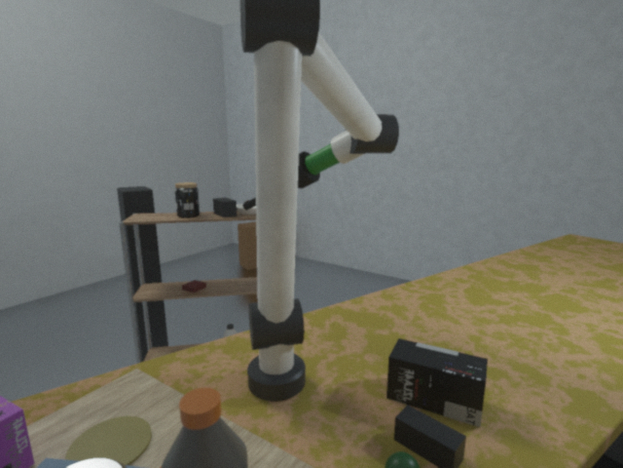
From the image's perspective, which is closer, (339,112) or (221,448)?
(221,448)

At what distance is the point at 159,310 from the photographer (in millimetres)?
2059

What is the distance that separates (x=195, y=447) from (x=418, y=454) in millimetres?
308

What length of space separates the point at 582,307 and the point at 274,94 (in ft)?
2.886

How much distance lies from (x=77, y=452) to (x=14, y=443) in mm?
68

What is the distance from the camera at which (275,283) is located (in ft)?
1.652

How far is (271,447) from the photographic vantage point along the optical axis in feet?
1.523

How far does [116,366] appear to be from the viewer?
6.887 ft

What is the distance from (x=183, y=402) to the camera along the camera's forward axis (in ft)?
0.908

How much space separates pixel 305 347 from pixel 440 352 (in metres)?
0.253

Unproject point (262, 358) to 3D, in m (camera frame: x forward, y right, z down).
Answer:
(0.559, -0.074, 0.188)

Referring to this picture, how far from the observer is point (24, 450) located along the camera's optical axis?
0.428 metres

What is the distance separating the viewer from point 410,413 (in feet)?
1.561

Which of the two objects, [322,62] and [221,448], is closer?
[221,448]

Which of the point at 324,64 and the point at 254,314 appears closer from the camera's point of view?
the point at 324,64

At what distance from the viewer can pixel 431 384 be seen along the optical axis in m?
0.517

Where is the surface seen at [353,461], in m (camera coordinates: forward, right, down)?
(0.446, 0.051, 0.274)

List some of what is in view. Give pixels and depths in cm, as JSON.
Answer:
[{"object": "coaster", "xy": [113, 441], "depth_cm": 46.8}, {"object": "box", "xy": [437, 380], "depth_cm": 51.2}, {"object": "block", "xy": [429, 438], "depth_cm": 43.9}]
